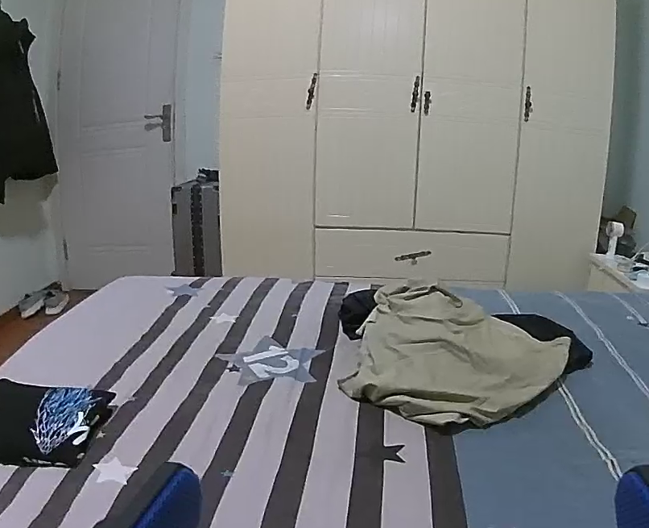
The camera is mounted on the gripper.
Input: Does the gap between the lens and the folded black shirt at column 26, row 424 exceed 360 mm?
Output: Yes.
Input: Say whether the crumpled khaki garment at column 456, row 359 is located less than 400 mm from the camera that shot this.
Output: No.
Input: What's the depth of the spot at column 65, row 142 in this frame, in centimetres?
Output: Somewhere near 274.2 cm.
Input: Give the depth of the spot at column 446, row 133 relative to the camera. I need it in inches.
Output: That's 72.5 in.
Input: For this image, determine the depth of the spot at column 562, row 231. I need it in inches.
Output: The depth is 72.8 in.
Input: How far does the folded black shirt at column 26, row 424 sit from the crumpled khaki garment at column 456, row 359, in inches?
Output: I'd say 29.2 in.
